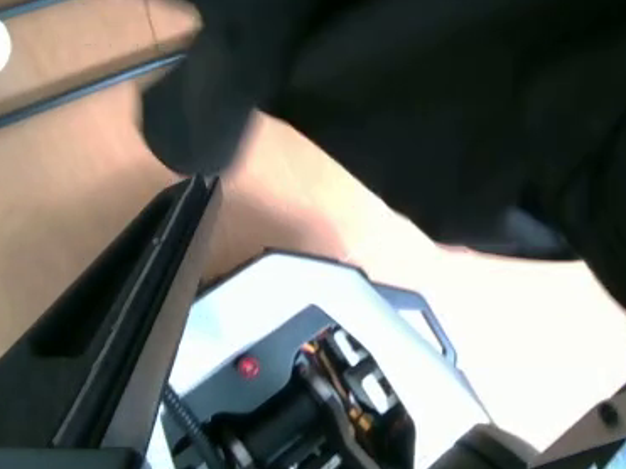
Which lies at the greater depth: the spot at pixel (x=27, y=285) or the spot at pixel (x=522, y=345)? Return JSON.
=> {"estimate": "spot at pixel (x=522, y=345)"}
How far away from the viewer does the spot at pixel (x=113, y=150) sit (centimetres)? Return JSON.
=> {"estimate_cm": 100.3}
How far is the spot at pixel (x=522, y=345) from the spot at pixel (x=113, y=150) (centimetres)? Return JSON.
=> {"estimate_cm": 96.0}
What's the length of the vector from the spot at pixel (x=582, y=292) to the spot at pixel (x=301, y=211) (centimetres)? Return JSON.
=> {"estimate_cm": 76.0}
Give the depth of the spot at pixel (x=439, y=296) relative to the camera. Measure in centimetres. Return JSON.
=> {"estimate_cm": 117.0}
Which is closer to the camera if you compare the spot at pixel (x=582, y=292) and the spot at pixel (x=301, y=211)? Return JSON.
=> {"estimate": "spot at pixel (x=301, y=211)"}
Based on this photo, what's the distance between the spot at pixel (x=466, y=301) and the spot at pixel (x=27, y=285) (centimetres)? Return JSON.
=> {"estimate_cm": 83.8}
